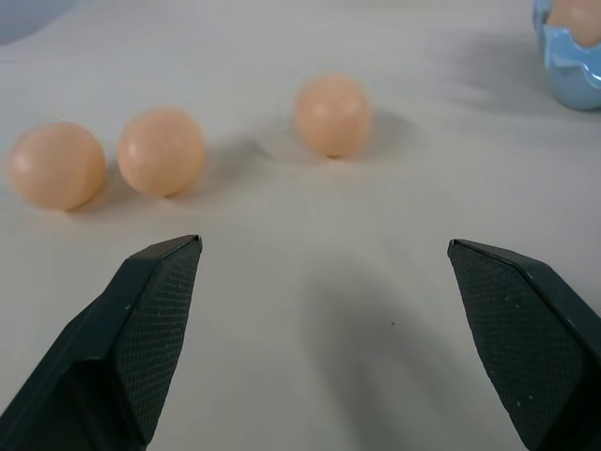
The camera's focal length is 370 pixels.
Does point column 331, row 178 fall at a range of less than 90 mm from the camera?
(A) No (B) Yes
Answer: (A)
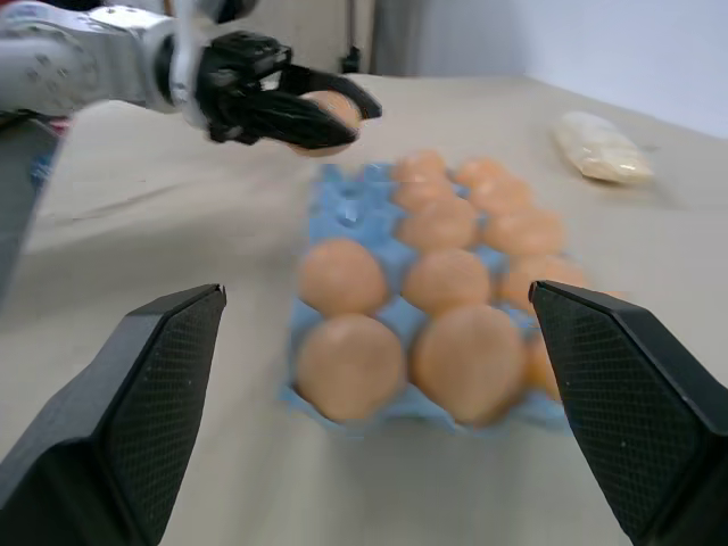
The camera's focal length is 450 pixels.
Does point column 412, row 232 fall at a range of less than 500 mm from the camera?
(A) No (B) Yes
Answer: (B)
